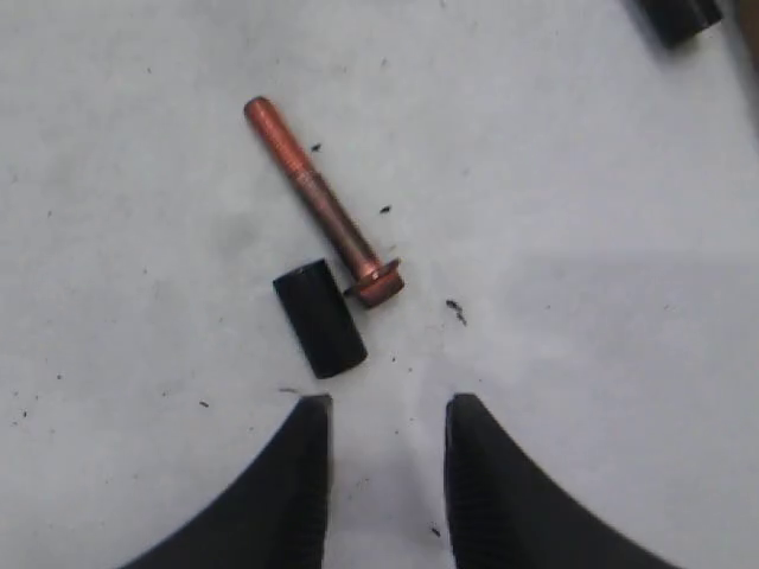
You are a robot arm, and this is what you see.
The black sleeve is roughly 18 millimeters across.
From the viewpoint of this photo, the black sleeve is 178 millimeters away.
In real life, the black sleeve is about 35 millimeters long.
